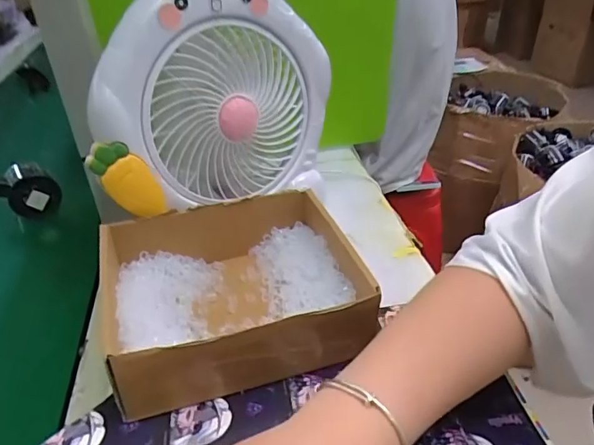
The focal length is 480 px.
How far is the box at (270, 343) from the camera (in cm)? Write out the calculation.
Edges: (101, 335), (378, 283)
Actual span ≈ 25.7 cm
Apparent span = √((378 − 101)² + (335 − 283)²) = 282 px
Distance from the camera = focal length × actual span / apparent span = 480 × 25.7 / 282 = 43.7 cm
